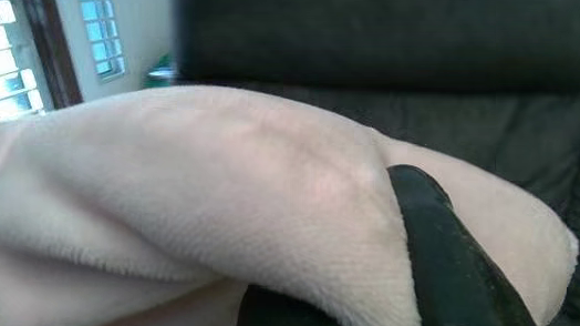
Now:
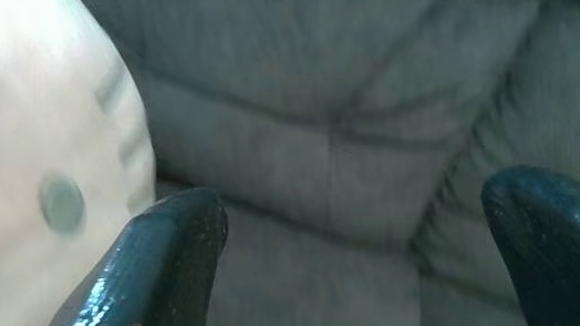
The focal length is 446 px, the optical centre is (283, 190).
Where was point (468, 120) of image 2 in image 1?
[565, 188]
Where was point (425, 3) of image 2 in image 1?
[506, 121]
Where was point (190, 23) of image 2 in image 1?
hidden
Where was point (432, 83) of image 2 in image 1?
[529, 170]
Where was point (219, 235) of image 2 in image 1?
on the gripper
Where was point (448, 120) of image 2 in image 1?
[550, 191]
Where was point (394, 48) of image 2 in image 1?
[494, 153]
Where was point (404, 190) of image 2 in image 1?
hidden
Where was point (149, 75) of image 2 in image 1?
hidden
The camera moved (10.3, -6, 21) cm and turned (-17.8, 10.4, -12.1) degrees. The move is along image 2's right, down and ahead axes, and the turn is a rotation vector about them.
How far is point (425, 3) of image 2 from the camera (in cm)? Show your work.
Match in image 1: (506, 121)
Lens distortion: small
Corrected for the turn = (506, 121) rotated by (17.8, -10.4, 12.1) degrees = (450, 22)
Disparity in x = 450 - 425 = 25 px
Pixels from centre = 450 - 283 = 167 px
Depth = (focal length * move right - pixels from centre * move ahead) / disparity = (446 * 10.3 - 167 * 21) / 25 = (4593.8 - 3507) / 25 = 1086.8 / 25 = 43.5 cm
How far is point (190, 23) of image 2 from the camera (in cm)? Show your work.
Match in image 1: hidden, so can't triangulate
Depth ≈ 45.6 cm
